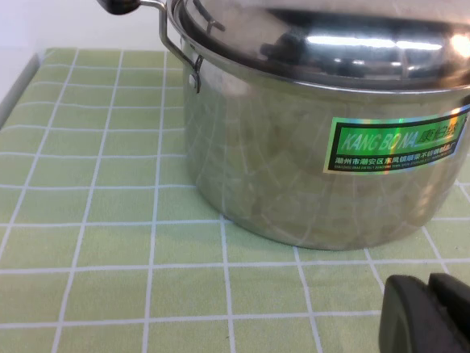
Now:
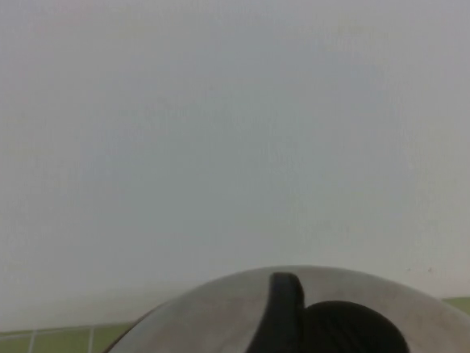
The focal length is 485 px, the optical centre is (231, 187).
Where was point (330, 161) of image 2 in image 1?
out of view
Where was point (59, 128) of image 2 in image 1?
out of view
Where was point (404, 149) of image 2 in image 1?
out of view
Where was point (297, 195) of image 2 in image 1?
out of view
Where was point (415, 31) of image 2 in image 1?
out of view
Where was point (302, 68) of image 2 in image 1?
out of view
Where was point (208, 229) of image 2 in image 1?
out of view
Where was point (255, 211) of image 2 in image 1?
out of view
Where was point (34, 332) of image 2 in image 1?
[119, 47]
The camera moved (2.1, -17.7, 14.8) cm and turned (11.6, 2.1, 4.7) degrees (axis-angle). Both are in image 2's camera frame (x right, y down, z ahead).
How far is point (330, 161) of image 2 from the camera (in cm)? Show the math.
Same point in image 1: out of view, so can't triangulate
Depth ≈ 41.0 cm
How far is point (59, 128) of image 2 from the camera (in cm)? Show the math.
Same point in image 1: out of view, so can't triangulate
Depth ≈ 37.3 cm
